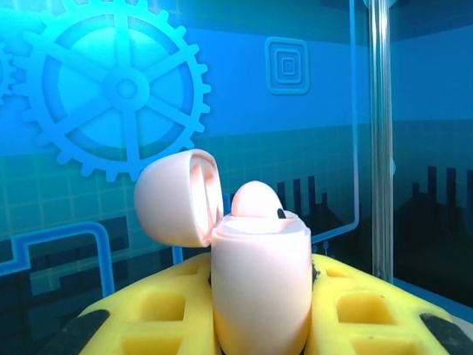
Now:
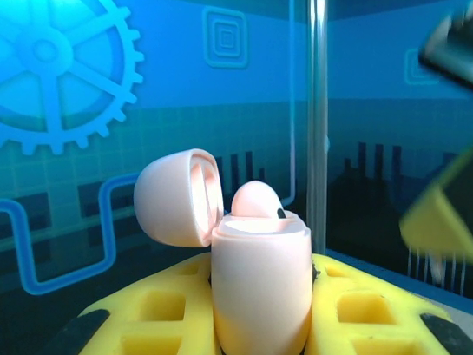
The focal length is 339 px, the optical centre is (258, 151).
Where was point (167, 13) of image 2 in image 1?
[232, 46]
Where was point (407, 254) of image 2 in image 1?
out of view
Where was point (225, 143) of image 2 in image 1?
[287, 168]
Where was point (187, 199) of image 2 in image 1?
moved
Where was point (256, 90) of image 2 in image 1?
[318, 115]
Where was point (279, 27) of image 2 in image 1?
[340, 51]
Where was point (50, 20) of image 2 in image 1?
[131, 61]
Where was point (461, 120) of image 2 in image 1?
out of view
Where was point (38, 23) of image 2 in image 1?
[122, 64]
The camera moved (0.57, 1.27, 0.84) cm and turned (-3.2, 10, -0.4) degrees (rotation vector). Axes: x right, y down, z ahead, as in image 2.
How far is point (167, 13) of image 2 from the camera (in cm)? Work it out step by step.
In image 1: (232, 46)
Lens distortion: small
Corrected for the turn = (232, 46) rotated by (3.2, -10, 0.4) degrees = (171, 21)
Disparity in y = 21 - 13 = 8 px, too small to triangulate
Depth by eye ~ 59.2 cm
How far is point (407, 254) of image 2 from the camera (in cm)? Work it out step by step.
In image 1: out of view, so can't triangulate
Depth by eye ~ 78.3 cm
